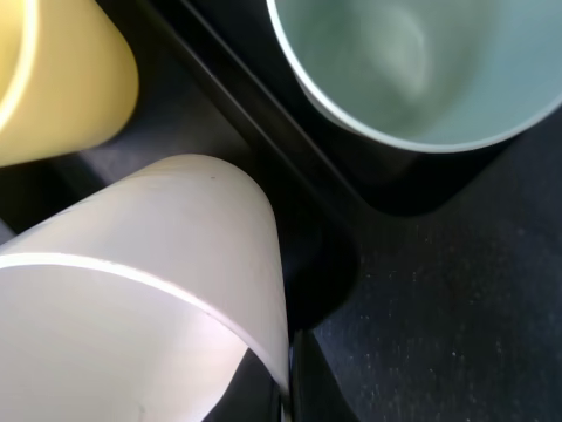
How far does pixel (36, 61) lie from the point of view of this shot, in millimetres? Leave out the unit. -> 73
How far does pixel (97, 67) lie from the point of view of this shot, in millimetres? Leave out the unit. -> 104
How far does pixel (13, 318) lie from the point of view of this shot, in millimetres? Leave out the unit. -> 91
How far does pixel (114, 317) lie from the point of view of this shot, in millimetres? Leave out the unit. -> 114
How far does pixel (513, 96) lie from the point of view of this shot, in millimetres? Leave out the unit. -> 101
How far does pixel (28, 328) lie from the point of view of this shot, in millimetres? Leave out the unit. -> 95
